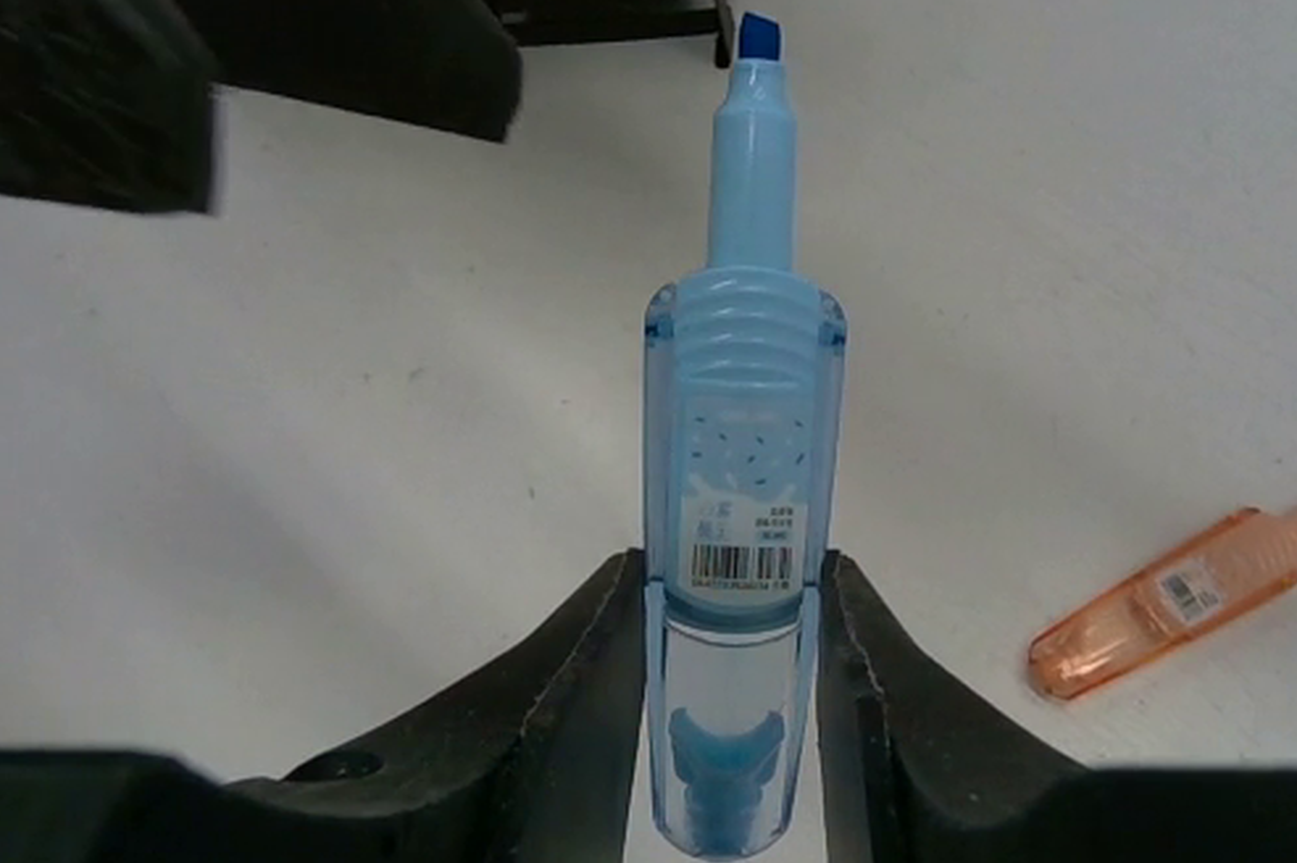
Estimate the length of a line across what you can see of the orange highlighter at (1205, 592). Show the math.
Real size ≈ 2.4 cm
Edges: (1181, 549), (1223, 622)
Size in the image = √((1223 − 1181)² + (622 − 549)²) = 84 px
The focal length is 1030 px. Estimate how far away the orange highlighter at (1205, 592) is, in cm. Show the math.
Distance = focal length × real size ÷ size in the image = 1030 × 2.4 ÷ 84 = 29.4 cm
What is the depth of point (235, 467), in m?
0.37
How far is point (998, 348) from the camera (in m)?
0.35
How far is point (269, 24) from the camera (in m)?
0.15
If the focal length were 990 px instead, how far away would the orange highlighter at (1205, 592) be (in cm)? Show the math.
Distance = focal length × real size ÷ size in the image = 990 × 2.4 ÷ 84 = 28.3 cm
